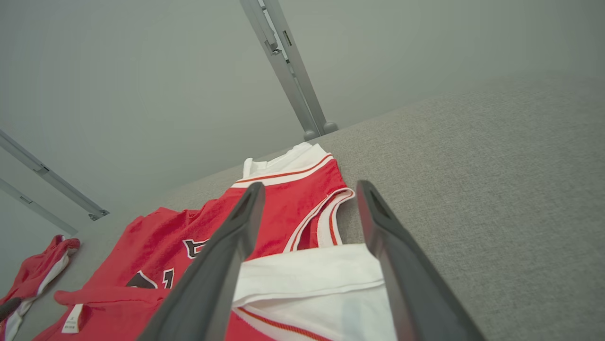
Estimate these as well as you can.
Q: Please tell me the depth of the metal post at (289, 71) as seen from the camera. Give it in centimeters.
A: Roughly 61.6 cm.
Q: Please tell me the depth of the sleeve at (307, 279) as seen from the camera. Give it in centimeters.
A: Roughly 17.7 cm.
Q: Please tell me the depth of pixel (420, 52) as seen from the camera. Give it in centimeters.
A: Roughly 57.1 cm.
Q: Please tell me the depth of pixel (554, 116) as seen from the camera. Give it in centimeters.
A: Roughly 23.6 cm.
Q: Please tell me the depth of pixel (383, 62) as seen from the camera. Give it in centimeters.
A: Roughly 59.1 cm.
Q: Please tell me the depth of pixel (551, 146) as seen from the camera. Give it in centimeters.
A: Roughly 21.1 cm.
